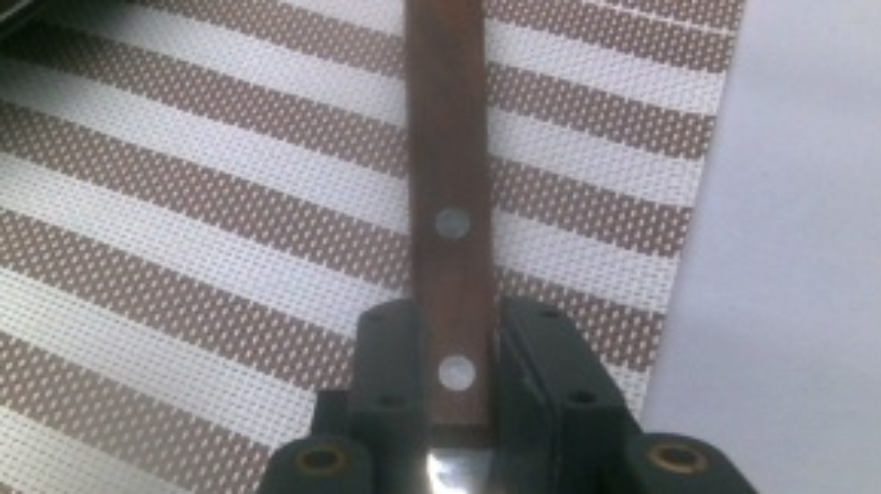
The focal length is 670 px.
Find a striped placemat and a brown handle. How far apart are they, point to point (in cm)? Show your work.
Striped placemat: at (83, 245), depth ≈ 12.7 cm
Brown handle: at (449, 205), depth ≈ 10.0 cm
Difference across the image ≈ 6.8 cm
Depth difference = 12.7 - 10.0 = 2.7 cm
Distance = sqrt(difference across the image^2 + depth difference^2) = sqrt(6.8^2 + 2.7^2) = 7.3 cm
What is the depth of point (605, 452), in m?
0.07
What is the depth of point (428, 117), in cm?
10.8
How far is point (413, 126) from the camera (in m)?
0.11
